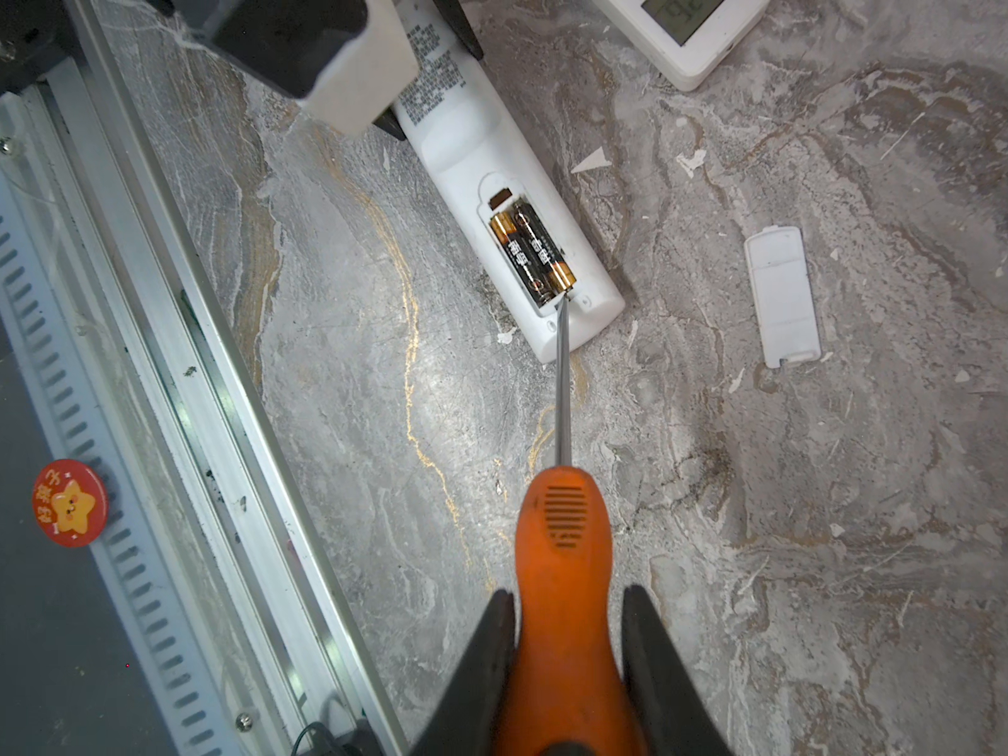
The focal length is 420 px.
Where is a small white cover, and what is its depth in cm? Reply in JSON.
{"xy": [773, 247], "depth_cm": 19.9}
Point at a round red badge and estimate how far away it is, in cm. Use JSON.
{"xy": [67, 492], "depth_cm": 24.6}
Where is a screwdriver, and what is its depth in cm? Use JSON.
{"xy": [567, 707], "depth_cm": 6.5}
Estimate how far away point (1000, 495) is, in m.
0.191
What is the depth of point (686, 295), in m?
0.208
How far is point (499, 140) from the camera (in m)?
0.201
